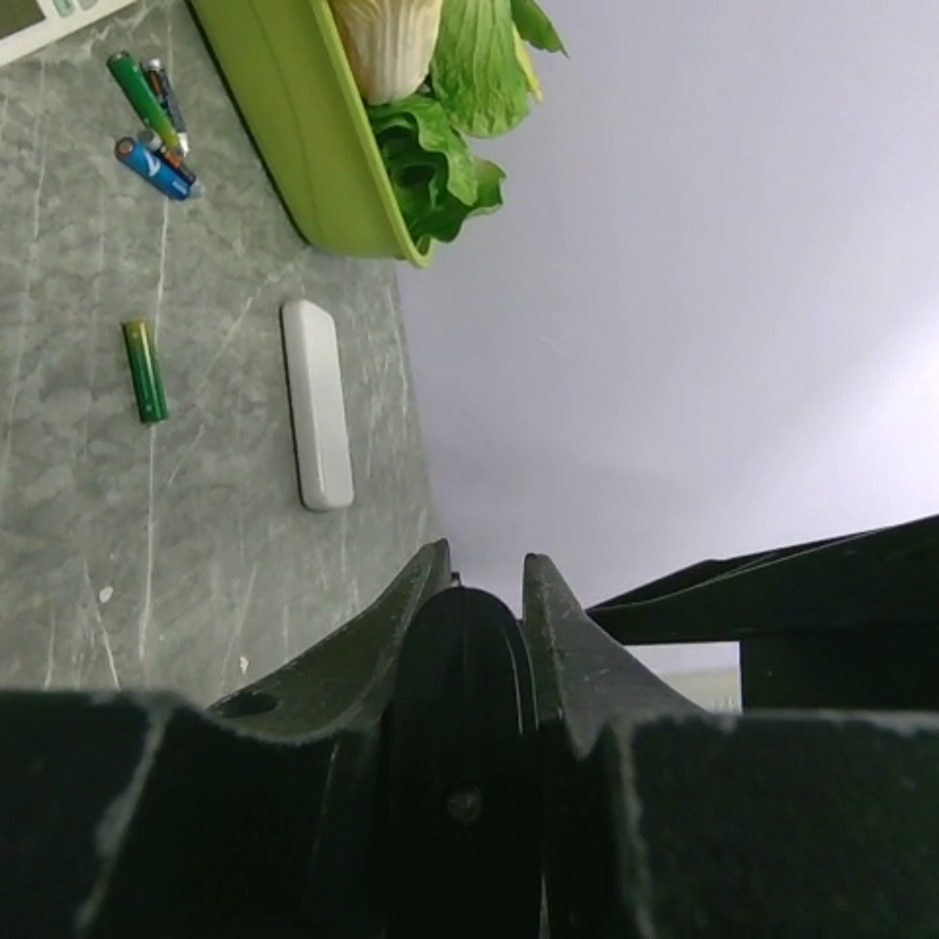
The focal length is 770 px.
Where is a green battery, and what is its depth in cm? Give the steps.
Position in the image: (139, 337)
Edges: (136, 321), (155, 421)
Apparent span = √((155 - 136)² + (421 - 321)²) = 102 px
Physical span ≈ 4.3 cm
Distance = focal length · physical span / apparent span = 770 · 4.3 / 102 = 32.5 cm
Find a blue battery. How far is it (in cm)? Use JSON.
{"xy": [130, 151], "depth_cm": 33.2}
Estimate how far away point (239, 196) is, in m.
0.45
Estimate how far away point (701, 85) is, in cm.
74.6
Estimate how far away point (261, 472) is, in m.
0.43
